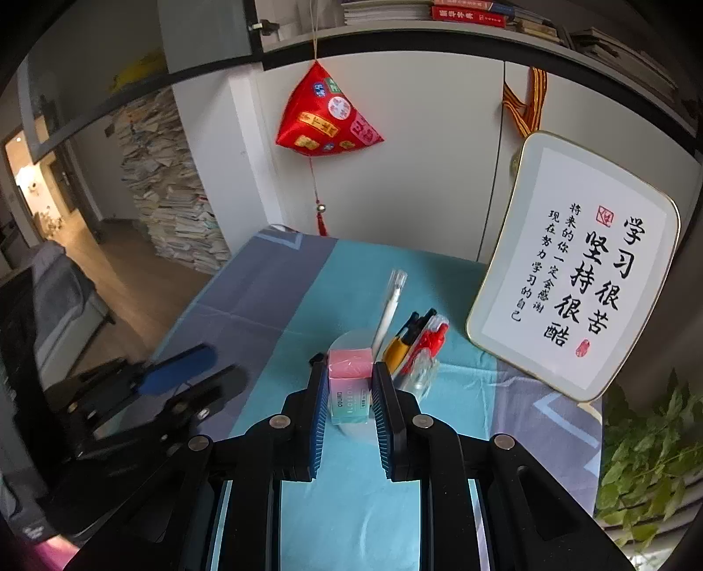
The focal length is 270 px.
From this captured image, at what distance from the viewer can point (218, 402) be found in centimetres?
12.0

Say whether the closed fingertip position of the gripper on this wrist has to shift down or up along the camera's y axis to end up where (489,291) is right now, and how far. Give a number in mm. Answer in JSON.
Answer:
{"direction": "up", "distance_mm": 45}

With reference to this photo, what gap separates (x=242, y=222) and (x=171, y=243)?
82.9 centimetres

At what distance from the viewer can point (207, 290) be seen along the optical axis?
1.255ft

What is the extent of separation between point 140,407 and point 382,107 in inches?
24.47

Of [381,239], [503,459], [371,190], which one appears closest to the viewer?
[503,459]

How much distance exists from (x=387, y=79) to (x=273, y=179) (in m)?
0.392

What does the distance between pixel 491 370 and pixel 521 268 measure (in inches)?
4.37

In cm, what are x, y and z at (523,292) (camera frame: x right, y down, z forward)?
(17.2, -0.7, 22.8)

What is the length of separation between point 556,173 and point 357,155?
1.385 feet

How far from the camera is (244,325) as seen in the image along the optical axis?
0.331 meters

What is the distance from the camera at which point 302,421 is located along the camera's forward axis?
7.9 cm

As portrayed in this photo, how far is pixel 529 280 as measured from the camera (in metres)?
0.222

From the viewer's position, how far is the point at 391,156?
484mm

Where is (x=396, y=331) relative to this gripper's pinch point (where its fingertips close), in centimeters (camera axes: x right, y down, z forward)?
(5.3, -0.1, 17.6)

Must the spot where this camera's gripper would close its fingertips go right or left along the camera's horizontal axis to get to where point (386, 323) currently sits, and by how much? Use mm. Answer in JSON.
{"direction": "right", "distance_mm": 24}

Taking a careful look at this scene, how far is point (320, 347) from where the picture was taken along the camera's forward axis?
30.1 centimetres

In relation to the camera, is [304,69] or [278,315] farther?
[304,69]

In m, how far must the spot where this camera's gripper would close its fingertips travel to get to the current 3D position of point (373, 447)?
0.137

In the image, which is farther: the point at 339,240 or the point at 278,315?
the point at 339,240

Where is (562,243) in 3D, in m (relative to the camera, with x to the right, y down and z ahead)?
(0.197, -0.053, 0.190)

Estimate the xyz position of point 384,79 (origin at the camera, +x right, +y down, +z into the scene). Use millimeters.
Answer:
(63, -399, 367)

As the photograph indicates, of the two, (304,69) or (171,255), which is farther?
(171,255)

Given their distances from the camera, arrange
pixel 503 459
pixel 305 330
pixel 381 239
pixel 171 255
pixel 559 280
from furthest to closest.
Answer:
pixel 171 255 → pixel 381 239 → pixel 305 330 → pixel 559 280 → pixel 503 459

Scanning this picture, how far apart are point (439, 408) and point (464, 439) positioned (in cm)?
18.7

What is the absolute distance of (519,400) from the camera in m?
0.226

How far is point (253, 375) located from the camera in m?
0.282
